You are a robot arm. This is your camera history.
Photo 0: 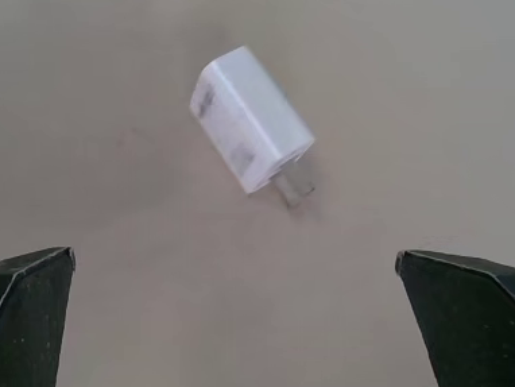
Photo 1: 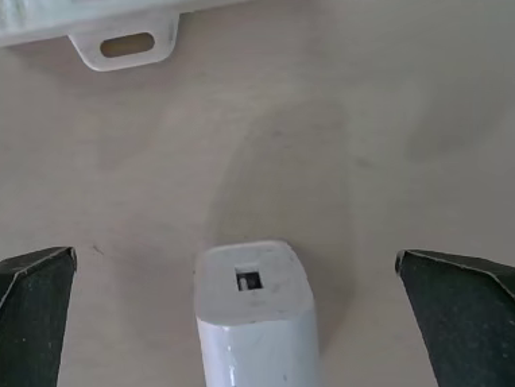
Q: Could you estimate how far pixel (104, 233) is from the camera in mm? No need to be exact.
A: 123 mm
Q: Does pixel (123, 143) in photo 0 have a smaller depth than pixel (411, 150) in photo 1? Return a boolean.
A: false
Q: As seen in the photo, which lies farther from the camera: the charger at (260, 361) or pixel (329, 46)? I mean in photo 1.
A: pixel (329, 46)
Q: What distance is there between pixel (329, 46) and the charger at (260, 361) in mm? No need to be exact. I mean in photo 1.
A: 68 mm
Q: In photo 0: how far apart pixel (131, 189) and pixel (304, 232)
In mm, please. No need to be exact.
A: 72 mm
